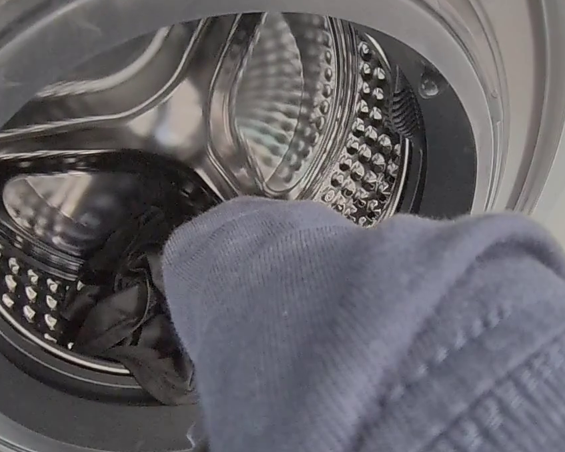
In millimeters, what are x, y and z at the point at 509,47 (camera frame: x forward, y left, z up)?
(132, -109, 85)

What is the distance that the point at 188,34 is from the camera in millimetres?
313

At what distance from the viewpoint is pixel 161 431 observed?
235 millimetres

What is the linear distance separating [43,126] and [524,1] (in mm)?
408

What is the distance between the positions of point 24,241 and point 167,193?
0.19 meters

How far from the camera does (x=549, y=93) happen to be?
6.46 inches

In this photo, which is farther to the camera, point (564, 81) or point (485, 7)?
point (564, 81)

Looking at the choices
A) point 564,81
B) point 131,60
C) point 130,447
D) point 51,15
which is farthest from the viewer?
point 131,60

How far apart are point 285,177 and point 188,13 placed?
0.41 meters

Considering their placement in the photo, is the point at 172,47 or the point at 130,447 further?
the point at 172,47

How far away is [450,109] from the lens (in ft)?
0.47

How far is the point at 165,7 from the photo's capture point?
0.213 feet

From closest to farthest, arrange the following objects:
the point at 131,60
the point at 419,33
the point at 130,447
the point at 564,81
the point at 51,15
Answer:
the point at 51,15 < the point at 419,33 < the point at 564,81 < the point at 130,447 < the point at 131,60

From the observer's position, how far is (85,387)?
8.66 inches

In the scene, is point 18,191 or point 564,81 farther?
point 18,191

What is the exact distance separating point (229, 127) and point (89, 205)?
193 millimetres

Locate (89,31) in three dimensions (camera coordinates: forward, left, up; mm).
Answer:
(61, 41, 40)

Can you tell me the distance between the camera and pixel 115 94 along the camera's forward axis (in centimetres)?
31.5

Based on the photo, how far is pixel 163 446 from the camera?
0.22 meters

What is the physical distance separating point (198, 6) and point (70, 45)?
0.03 metres

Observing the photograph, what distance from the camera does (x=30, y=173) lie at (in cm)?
33.6

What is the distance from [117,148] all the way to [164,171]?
6.2 centimetres

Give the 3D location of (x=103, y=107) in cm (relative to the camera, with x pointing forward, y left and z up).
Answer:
(31.8, 18.4, 11.7)
